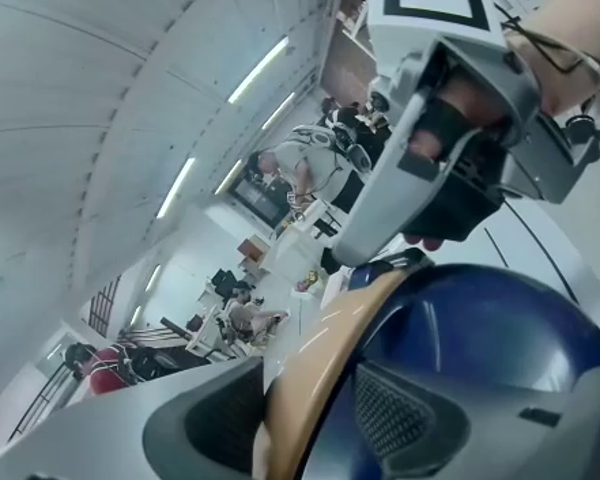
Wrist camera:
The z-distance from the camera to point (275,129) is 570 cm.
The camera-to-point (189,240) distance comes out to 507 cm.
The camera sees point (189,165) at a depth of 295 cm.
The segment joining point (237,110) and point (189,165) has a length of 178 cm.
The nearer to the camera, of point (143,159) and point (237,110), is point (143,159).
